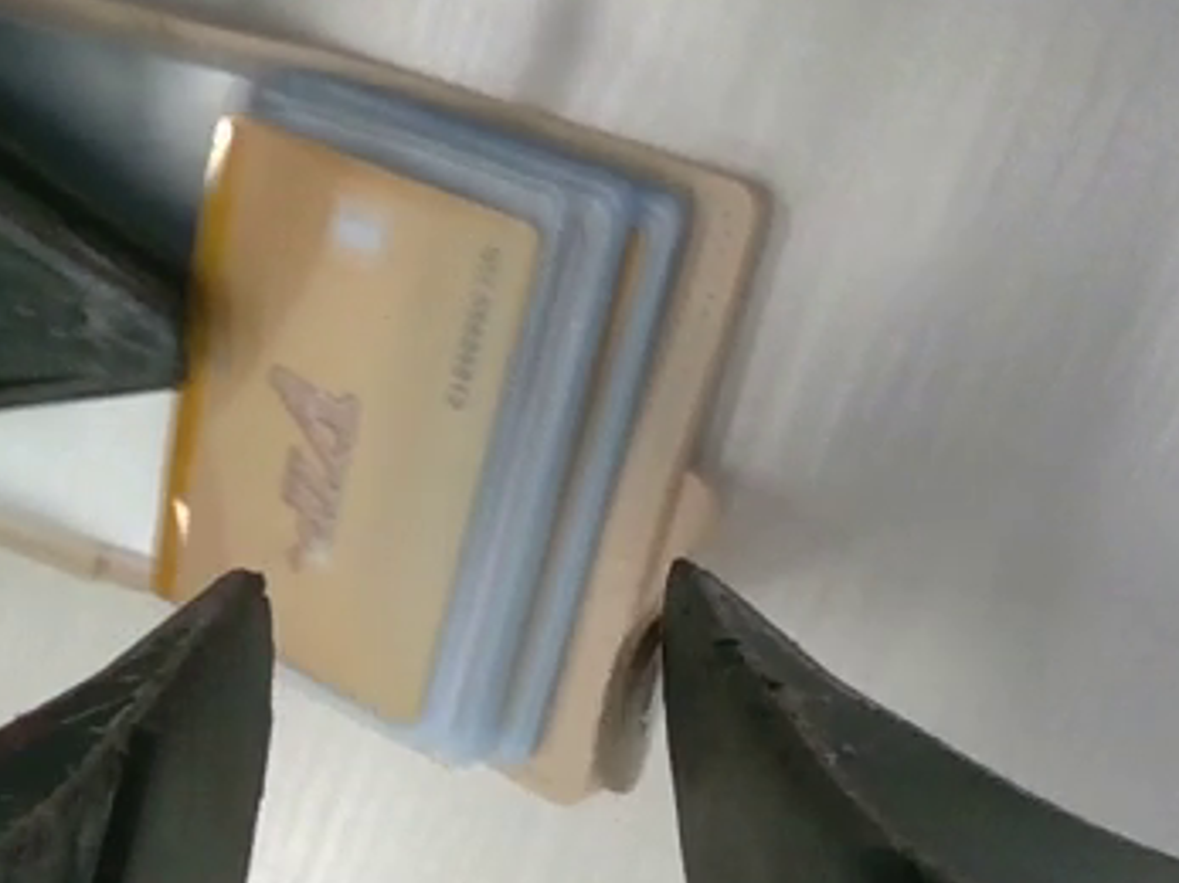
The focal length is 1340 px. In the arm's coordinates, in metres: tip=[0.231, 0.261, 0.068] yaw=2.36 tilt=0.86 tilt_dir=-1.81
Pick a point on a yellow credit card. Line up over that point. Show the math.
Yellow credit card: at (355, 324)
Spot straight below the gripper: (657, 512)
Error right in the picture ≈ -0.044 m
Error up in the picture ≈ 0.026 m
Picture right, in the arm's axes = (cos(yaw), sin(yaw)) = (cos(2.36), sin(2.36)) = (-0.710, 0.704)
Picture up, in the arm's axes = (-sin(yaw), cos(yaw)) = (-0.704, -0.710)
Move = error right · picture right + error up · picture up = -0.044 · (-0.710, 0.704) + 0.026 · (-0.704, -0.710) = (0.013, -0.049) m
Target = tip + move = (0.231, 0.261) + (0.013, -0.049) = (0.244, 0.212) m
Distance to move = √(0.013² + (-0.049)²) = 0.051 m
Lined up to begin with (within 0.02 m)? 0.051 ≥ 0.02, so no
